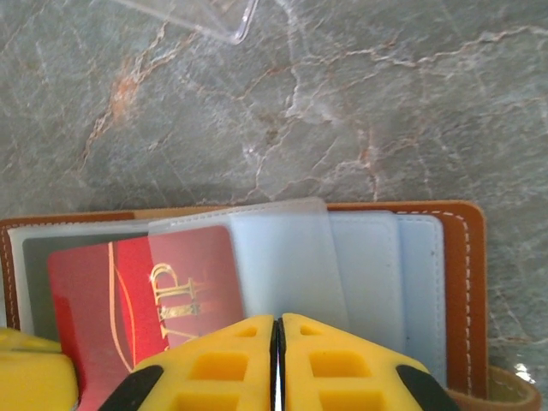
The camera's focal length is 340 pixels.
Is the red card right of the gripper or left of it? left
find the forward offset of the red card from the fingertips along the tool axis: approx. 7 mm
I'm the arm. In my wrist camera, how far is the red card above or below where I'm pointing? 4 mm up
